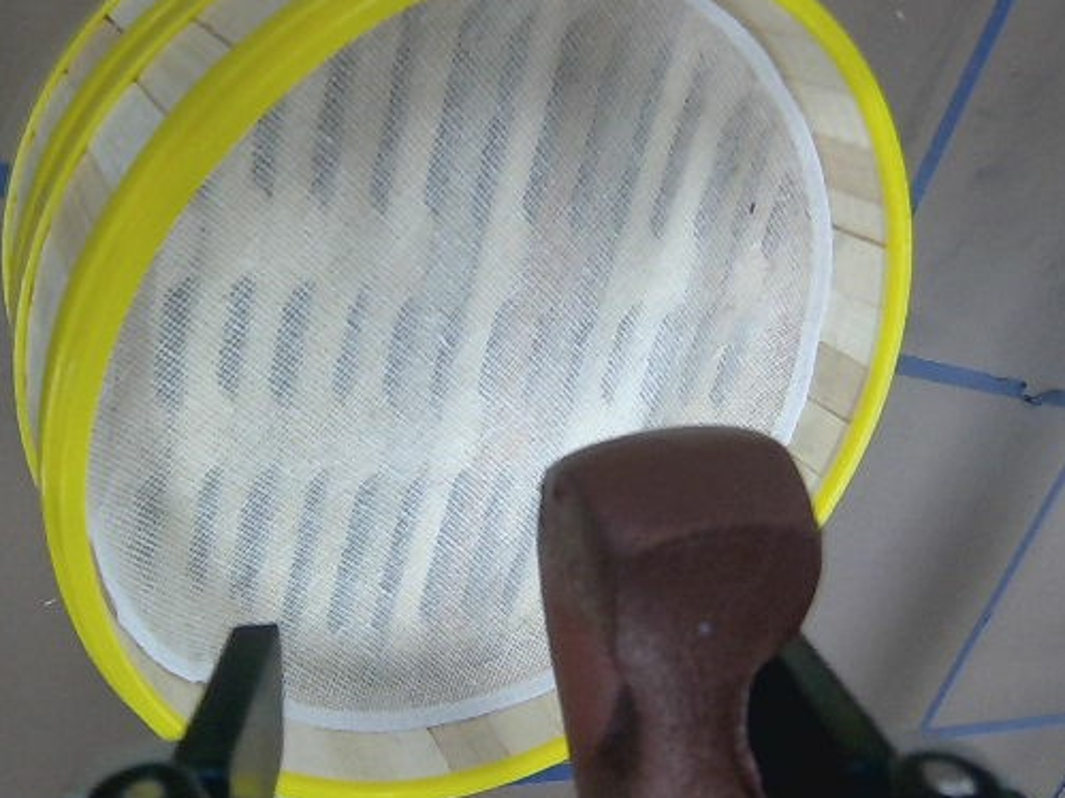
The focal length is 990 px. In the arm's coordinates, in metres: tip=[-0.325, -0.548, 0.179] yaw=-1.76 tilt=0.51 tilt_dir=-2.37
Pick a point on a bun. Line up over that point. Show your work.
Bun: pixel (684, 628)
Where the gripper would land: (317, 411)
Error right in the picture ≈ 0.013 m
Error up in the picture ≈ 0.023 m, ignoring height (the point only appears below the landing spot because of the viewpoint)
Picture right, in the arm's axes = (cos(yaw), sin(yaw)) = (cos(-1.76), sin(-1.76)) = (-0.188, -0.982)
Picture up, in the arm's axes = (-sin(yaw), cos(yaw)) = (0.982, -0.188)
Move = error right × picture right + error up × picture up = 0.013 × (-0.188, -0.982) + 0.023 × (0.982, -0.188) = (0.020, -0.017) m
Goal = tip + move = (-0.325, -0.548) + (0.020, -0.017) = (-0.305, -0.565) m
Distance to move = √(0.020² + (-0.017)²) = 0.026 m
Lined up to begin with (within 0.02 m)? 0.026 ≥ 0.02, so no
